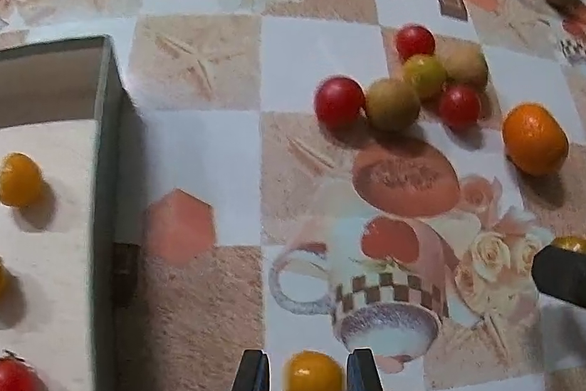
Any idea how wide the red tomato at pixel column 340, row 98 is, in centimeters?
2.2 cm
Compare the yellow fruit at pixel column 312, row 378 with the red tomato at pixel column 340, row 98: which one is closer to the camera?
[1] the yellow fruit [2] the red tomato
1
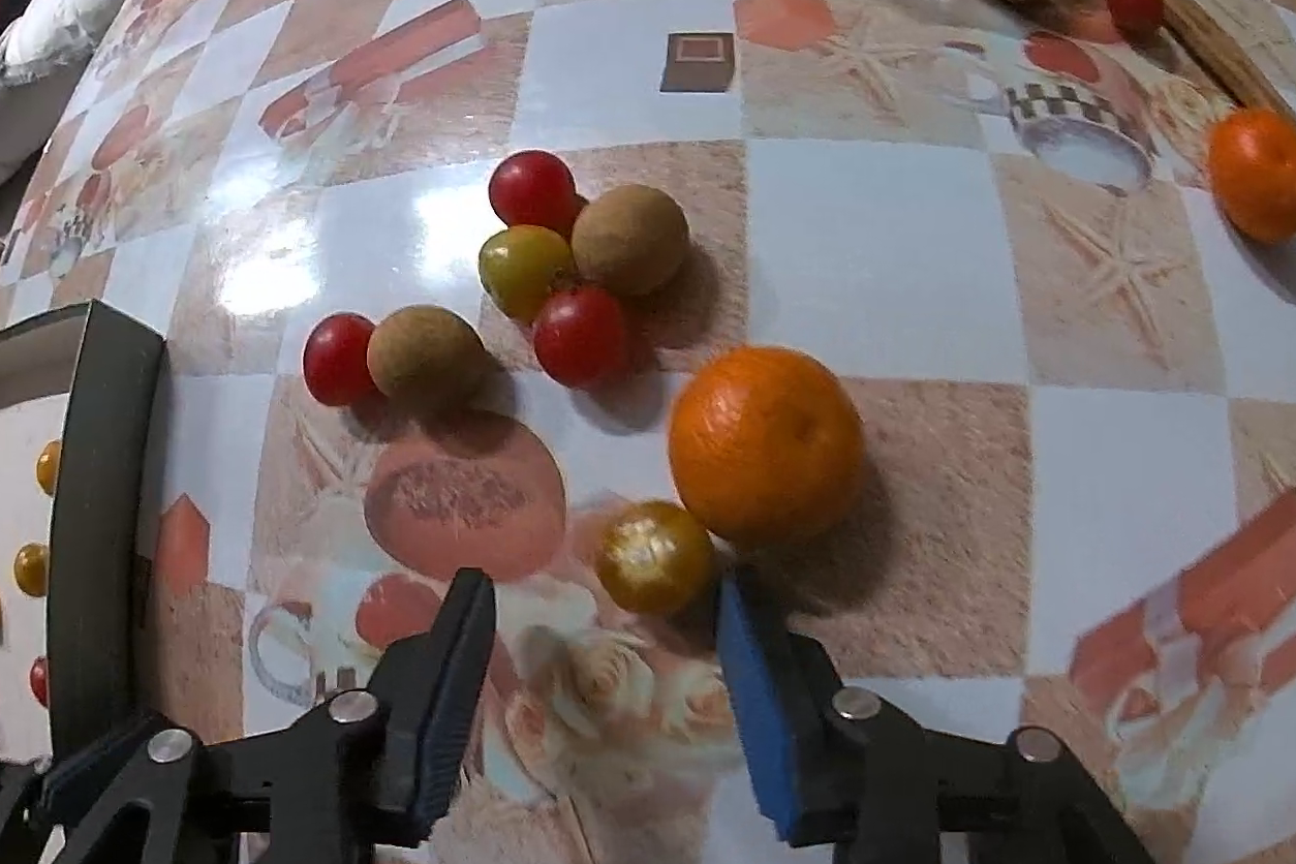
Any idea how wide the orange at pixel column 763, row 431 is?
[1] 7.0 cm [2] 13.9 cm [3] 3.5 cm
3
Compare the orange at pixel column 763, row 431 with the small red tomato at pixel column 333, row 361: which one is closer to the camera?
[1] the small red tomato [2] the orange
2
